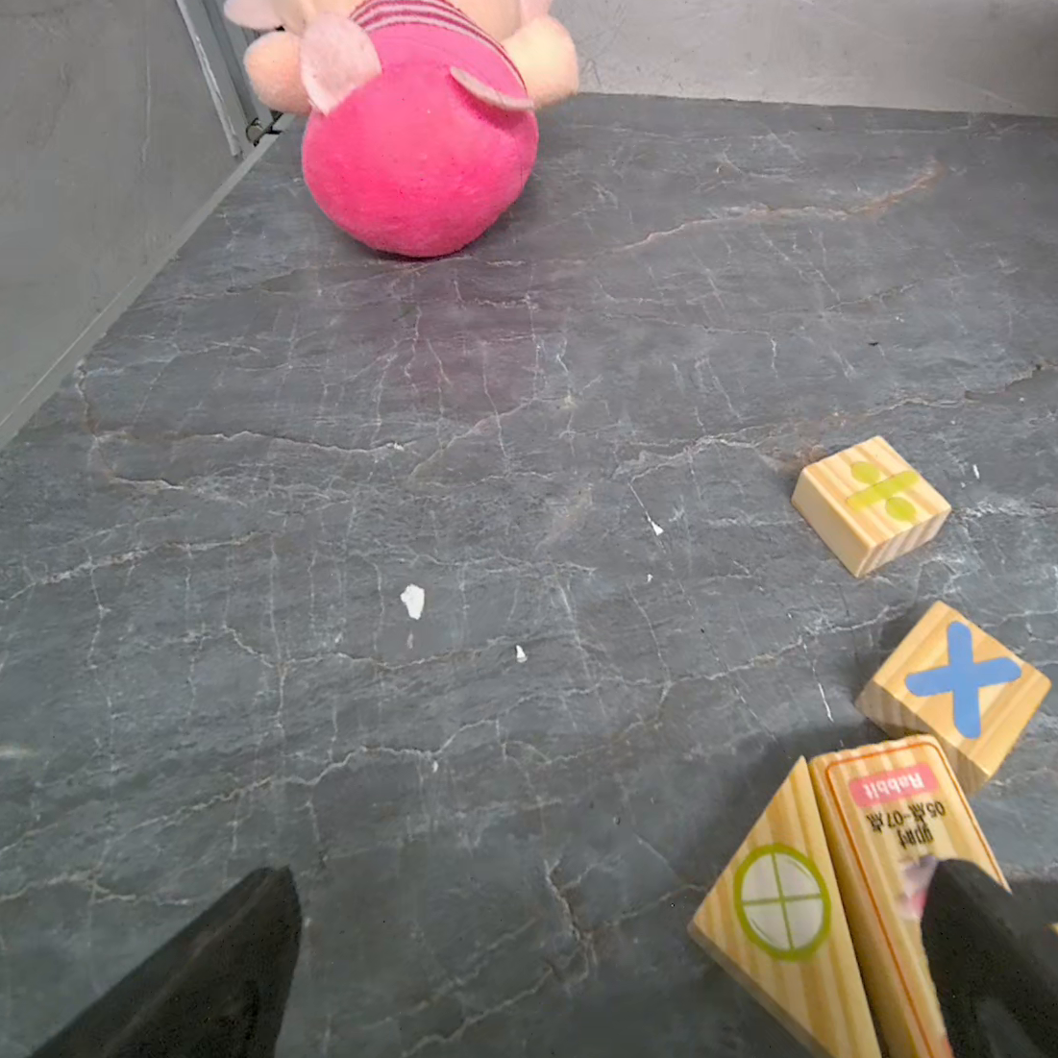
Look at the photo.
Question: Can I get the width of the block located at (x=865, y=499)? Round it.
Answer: 3cm

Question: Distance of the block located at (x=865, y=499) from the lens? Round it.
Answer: 18cm

